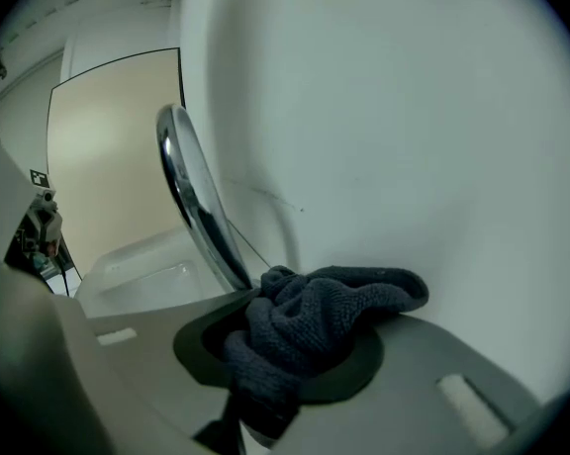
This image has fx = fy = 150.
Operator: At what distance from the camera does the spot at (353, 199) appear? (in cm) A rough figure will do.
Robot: 8 centimeters.
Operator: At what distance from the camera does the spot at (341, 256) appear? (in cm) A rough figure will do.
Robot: 11 centimeters.
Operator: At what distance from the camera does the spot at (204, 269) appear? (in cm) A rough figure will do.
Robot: 36 centimeters.
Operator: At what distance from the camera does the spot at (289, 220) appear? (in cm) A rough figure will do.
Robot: 15 centimeters.
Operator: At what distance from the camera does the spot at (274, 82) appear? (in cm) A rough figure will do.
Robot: 9 centimeters.
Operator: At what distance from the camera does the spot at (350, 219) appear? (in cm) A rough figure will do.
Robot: 9 centimeters.
